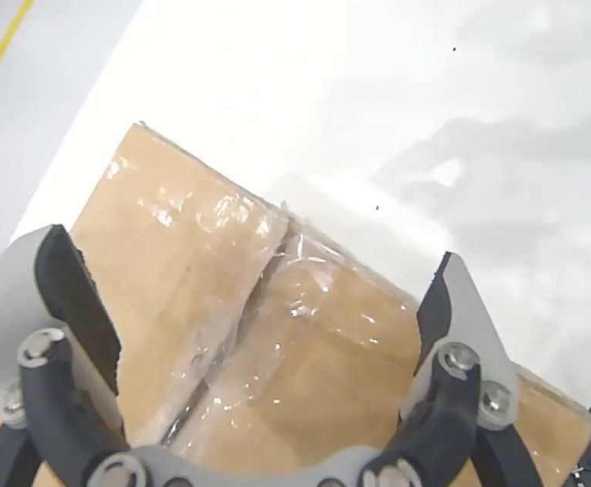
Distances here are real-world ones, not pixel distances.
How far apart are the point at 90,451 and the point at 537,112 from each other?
13.84 inches

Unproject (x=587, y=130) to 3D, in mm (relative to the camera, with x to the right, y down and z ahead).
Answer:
(217, -84, 281)

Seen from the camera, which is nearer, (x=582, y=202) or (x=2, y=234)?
(x=582, y=202)

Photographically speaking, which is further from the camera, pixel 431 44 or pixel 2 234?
pixel 2 234

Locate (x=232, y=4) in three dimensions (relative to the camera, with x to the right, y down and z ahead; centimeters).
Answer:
(-7.1, -27.4, 40.4)

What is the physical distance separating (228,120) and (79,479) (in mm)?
368

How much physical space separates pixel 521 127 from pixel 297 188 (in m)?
0.186

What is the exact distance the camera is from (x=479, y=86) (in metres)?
0.310

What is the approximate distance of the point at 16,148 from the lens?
1.451 m

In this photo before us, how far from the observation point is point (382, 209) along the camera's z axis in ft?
1.048

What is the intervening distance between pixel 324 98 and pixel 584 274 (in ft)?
0.826

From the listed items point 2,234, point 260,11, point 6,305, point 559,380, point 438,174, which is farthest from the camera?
point 2,234

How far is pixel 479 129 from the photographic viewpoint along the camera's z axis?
0.305 metres

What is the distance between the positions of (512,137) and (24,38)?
2.166 m

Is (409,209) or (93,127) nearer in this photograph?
(409,209)

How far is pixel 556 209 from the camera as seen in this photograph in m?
0.279

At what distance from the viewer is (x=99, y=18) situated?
143.2cm

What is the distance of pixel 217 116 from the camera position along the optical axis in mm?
387

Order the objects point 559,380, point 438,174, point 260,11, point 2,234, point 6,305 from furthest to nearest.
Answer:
point 2,234 → point 260,11 → point 438,174 → point 559,380 → point 6,305

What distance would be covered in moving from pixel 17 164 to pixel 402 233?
5.705 ft

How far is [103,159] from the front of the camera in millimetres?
427

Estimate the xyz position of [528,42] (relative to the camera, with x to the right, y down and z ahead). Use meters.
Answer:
(0.190, -0.164, 0.304)

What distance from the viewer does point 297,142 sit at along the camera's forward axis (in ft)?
1.159
